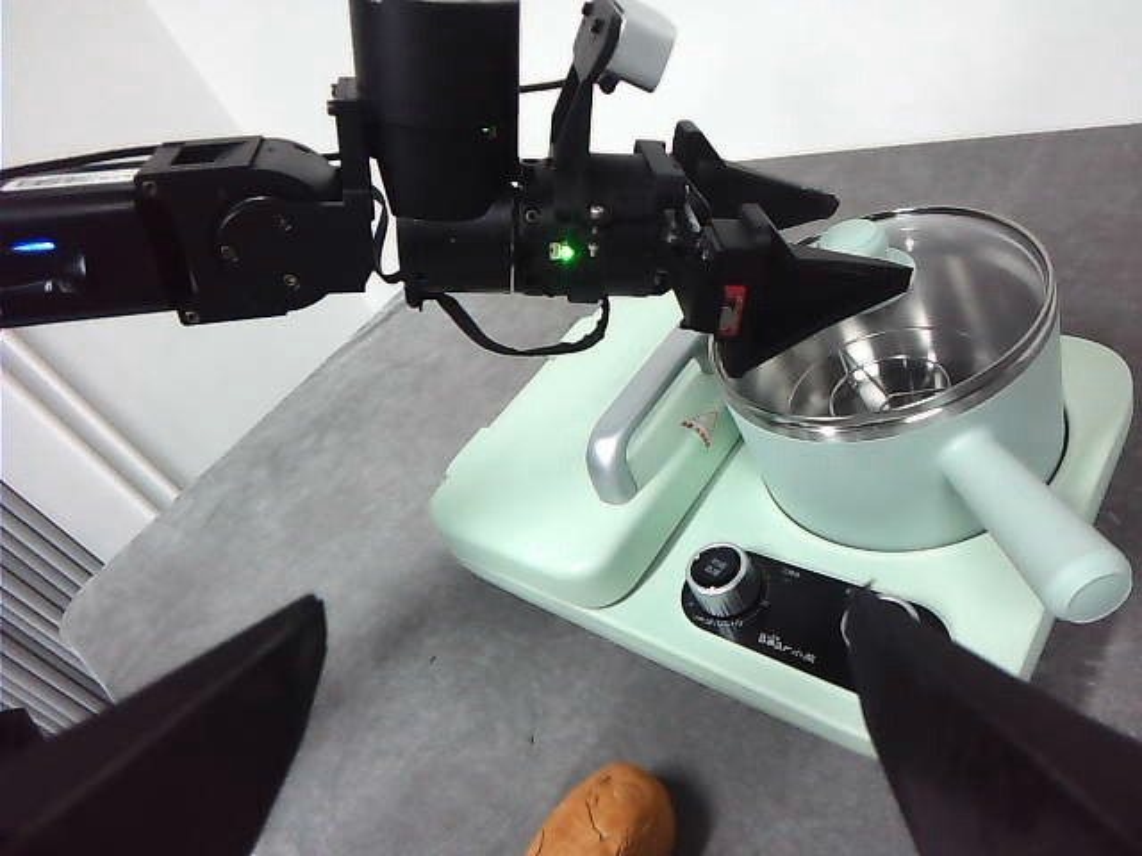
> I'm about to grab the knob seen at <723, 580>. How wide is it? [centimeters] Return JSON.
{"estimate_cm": 3.7}
